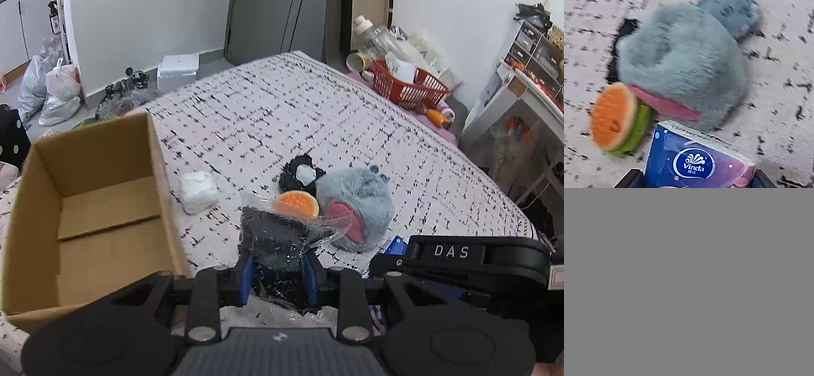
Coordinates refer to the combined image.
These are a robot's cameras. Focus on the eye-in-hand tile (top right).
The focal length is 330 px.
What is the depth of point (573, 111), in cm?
31.6
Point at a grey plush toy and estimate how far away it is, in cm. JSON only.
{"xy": [687, 67], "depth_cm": 19.9}
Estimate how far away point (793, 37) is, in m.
0.235
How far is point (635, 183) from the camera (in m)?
0.123
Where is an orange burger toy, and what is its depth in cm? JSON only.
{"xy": [619, 120], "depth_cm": 24.4}
